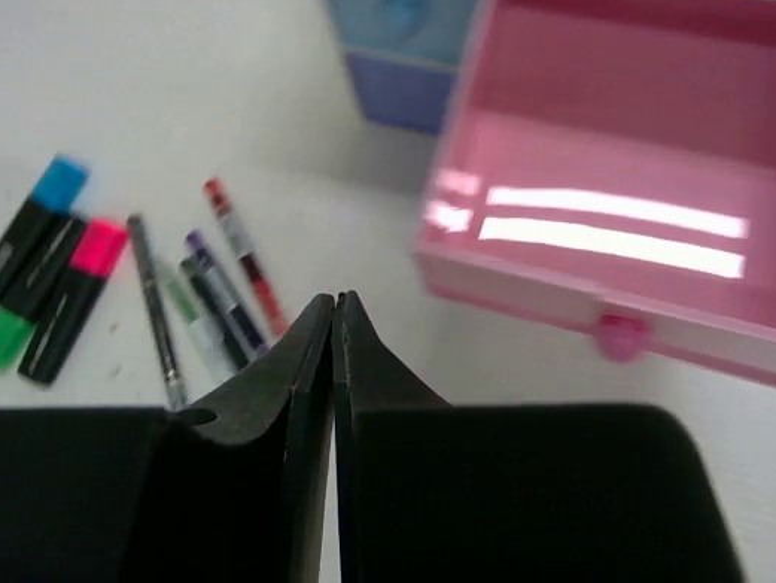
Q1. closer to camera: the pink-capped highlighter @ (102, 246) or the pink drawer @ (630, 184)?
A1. the pink drawer

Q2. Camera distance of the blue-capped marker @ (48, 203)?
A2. 37.9 cm

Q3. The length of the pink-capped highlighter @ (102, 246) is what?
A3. 10.5 cm

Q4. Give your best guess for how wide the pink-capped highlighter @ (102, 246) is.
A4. 2.6 cm

